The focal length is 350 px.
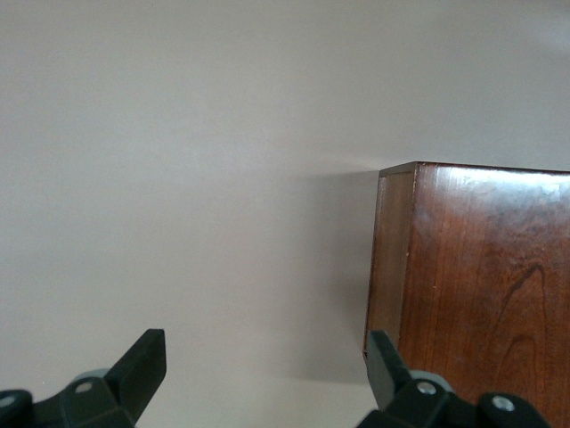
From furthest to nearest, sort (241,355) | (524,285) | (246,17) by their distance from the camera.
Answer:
1. (241,355)
2. (246,17)
3. (524,285)

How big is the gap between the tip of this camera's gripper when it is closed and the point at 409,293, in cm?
30.9

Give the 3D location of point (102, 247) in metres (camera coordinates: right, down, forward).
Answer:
(-0.358, 0.057, 0.664)

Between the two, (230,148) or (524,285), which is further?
(230,148)

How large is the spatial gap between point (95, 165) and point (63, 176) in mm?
68

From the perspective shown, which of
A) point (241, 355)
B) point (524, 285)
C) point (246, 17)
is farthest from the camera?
point (241, 355)

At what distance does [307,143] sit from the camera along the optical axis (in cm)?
63.0

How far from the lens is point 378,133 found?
621 mm

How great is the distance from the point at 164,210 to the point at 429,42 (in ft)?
1.87

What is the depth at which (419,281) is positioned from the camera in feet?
1.39

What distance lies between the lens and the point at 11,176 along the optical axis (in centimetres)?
66.3

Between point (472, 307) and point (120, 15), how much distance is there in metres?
0.75

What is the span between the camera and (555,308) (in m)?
0.42

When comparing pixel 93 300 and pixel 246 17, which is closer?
pixel 246 17

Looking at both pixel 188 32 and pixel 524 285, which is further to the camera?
pixel 188 32

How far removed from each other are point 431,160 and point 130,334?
26.04 inches

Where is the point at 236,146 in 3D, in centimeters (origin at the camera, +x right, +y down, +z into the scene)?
(-9.5, -13.1, 63.8)

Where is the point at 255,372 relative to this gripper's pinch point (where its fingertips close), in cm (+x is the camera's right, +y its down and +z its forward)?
(-5.3, 23.7, 50.3)

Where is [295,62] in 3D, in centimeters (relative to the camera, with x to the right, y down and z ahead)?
(1.3, -27.9, 62.0)

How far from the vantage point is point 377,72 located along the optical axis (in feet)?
2.01

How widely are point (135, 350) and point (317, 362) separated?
583 millimetres

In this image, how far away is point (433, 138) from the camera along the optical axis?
2.023 ft

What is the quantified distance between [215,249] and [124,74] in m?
0.37

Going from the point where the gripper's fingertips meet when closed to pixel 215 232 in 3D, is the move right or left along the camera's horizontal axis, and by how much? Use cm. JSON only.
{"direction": "left", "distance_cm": 12.5}

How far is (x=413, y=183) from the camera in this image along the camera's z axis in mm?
420

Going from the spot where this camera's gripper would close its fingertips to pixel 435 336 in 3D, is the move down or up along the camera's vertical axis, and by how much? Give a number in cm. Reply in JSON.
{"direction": "down", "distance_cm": 8.6}

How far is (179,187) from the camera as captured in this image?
2.129 ft
